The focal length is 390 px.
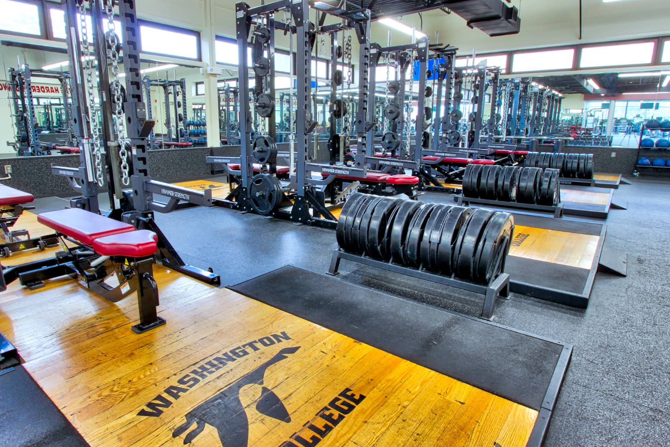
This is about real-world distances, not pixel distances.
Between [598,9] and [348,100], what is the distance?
602cm

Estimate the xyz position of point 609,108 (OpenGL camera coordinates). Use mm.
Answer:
(8278, 3497, -12565)

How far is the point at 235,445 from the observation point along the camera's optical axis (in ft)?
4.32

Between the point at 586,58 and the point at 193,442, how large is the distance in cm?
1167

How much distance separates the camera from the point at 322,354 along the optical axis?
73.7 inches

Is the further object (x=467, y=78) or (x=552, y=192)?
(x=467, y=78)

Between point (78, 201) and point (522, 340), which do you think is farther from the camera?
point (78, 201)

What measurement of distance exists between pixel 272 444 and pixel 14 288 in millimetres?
2206

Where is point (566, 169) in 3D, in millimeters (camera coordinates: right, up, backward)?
(3963, 940, -7097)

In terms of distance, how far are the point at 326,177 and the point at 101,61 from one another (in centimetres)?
261

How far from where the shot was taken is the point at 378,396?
160 cm

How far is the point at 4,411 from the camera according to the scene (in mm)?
1421

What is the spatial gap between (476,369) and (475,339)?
27cm

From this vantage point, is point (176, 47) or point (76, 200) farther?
point (176, 47)

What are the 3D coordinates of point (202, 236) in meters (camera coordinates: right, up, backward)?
(-1.34, -0.13, -3.87)

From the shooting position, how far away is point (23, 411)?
4.68 feet

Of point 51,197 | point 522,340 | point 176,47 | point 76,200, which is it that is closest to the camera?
point 522,340

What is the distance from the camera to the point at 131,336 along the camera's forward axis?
1954 mm

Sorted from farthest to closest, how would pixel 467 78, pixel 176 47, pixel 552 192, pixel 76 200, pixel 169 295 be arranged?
pixel 467 78
pixel 176 47
pixel 552 192
pixel 76 200
pixel 169 295

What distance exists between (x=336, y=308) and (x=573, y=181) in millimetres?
6242

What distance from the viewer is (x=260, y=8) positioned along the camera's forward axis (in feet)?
13.2

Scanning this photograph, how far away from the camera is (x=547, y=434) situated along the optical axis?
150 cm

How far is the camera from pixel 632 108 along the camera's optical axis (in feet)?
46.0
